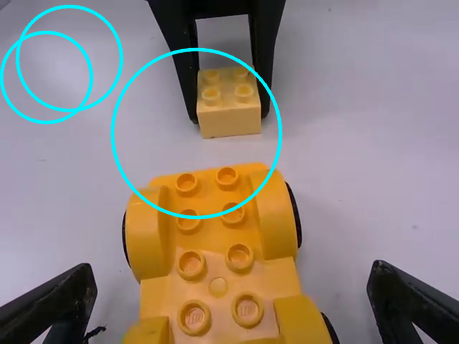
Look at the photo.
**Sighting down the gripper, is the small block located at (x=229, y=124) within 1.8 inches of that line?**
yep

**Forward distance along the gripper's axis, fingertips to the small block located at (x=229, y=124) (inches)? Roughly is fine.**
3

